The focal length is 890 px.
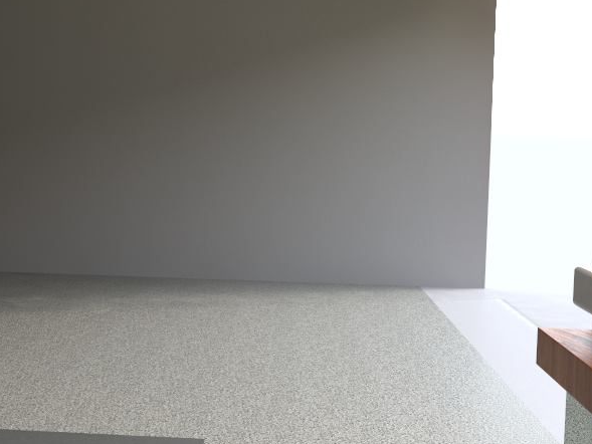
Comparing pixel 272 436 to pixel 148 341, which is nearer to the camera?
pixel 272 436

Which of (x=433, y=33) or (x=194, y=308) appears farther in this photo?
(x=433, y=33)

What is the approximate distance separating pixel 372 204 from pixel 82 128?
7.62ft

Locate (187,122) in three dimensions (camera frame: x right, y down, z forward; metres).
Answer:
(-0.84, -0.77, 6.84)

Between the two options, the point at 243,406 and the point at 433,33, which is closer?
the point at 243,406

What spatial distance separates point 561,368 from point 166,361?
9.18 ft

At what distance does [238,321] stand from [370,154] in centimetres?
207

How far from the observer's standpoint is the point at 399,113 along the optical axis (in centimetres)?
685

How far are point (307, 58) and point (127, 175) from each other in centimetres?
166

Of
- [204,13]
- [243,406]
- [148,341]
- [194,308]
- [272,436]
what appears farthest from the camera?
[204,13]

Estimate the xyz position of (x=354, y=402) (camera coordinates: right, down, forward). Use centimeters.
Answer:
(24, 77, 386)

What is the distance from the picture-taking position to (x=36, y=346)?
459cm

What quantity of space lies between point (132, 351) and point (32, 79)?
3090mm

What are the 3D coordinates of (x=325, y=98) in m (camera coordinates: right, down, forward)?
(0.22, -0.94, 6.83)

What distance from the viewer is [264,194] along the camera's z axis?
22.6 feet

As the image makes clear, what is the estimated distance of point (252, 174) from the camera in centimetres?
688

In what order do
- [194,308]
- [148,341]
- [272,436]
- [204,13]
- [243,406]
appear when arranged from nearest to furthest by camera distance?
[272,436]
[243,406]
[148,341]
[194,308]
[204,13]

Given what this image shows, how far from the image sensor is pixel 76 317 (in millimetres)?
5319

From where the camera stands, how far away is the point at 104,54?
22.2 feet

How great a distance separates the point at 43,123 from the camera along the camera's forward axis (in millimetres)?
6819

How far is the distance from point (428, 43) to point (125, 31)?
2320 millimetres

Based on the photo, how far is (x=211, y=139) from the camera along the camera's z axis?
685 cm

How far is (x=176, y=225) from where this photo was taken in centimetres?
691
